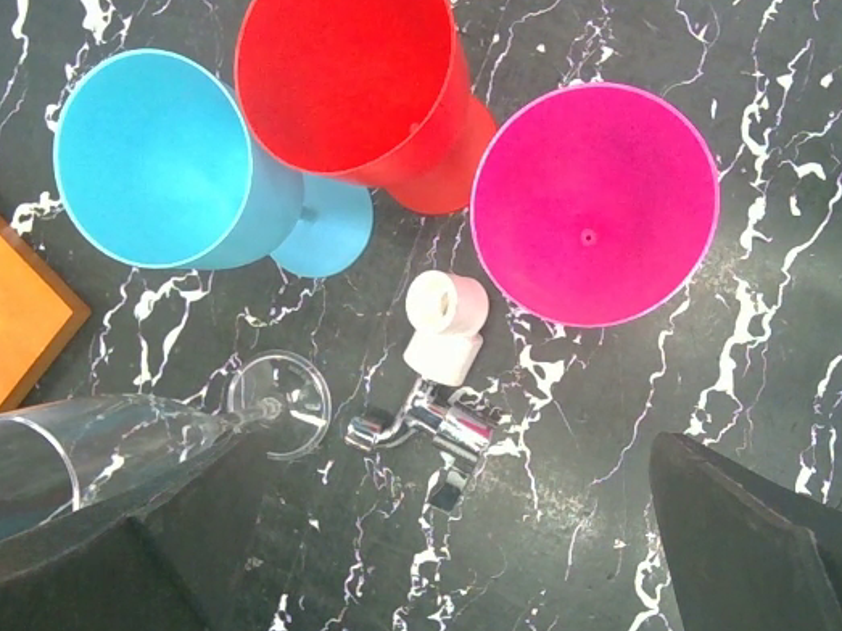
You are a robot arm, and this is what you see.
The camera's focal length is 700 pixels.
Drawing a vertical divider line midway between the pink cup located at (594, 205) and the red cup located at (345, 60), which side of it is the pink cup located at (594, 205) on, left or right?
right
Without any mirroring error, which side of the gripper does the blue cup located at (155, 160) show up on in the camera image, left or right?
left
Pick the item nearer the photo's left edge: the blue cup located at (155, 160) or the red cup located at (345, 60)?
the blue cup
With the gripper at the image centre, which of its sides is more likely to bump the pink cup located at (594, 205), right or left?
right
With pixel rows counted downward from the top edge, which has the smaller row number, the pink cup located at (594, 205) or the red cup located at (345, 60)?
the red cup
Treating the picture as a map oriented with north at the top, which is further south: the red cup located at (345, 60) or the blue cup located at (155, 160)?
the blue cup
